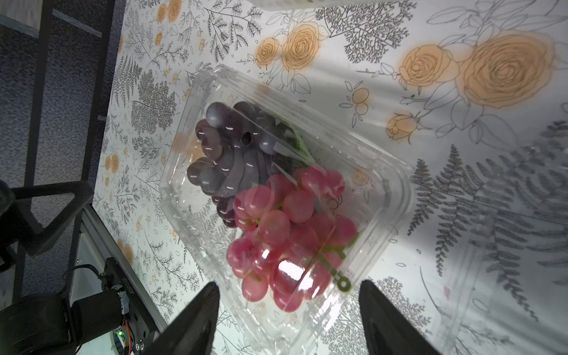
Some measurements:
If the gripper moves 10 cm in the direction it points, is it still short of the container at [359, 194], or not?
=> no
To point the jaws dead-on at the container at [359, 194], how much should they move horizontally and vertically in the gripper's own frame?
=> 5.6 cm right / 0.9 cm up
